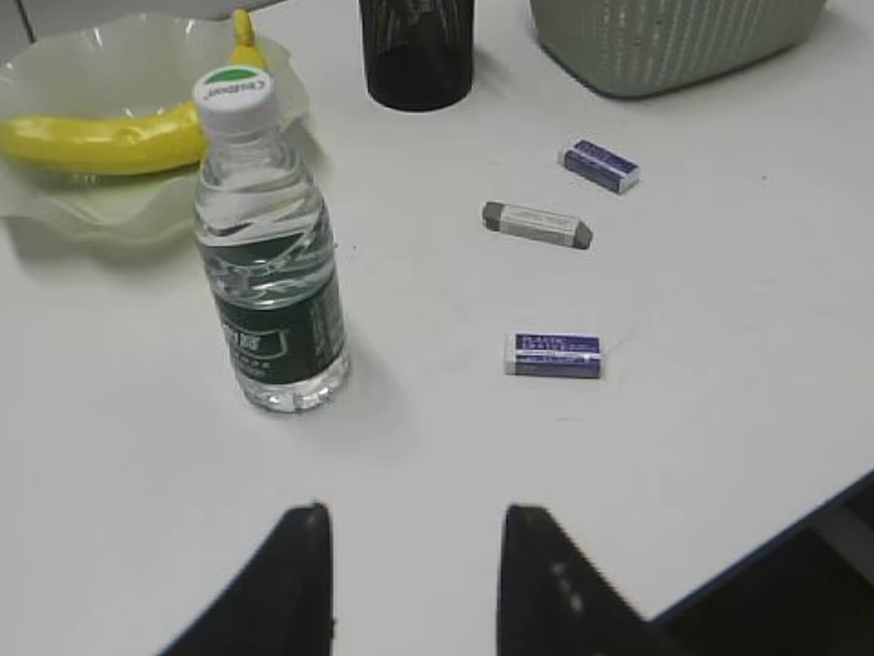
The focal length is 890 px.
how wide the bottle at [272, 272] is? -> ~5.4 cm
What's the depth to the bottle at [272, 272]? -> ~36.3 cm
